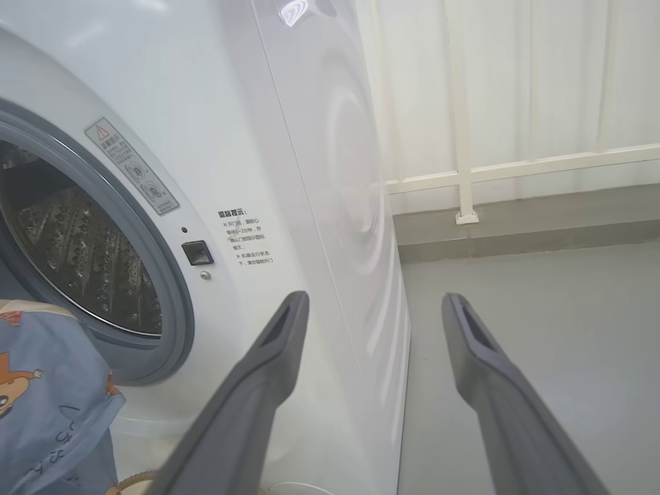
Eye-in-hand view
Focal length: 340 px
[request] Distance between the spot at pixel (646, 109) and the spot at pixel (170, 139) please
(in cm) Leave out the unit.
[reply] 118.3
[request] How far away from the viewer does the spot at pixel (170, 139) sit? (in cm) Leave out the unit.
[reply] 23.0
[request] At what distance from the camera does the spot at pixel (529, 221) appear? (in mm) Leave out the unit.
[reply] 982
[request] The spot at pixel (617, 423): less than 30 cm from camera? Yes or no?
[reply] No
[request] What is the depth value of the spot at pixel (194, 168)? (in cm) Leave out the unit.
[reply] 23.6
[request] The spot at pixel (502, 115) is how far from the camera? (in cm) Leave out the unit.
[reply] 96.1
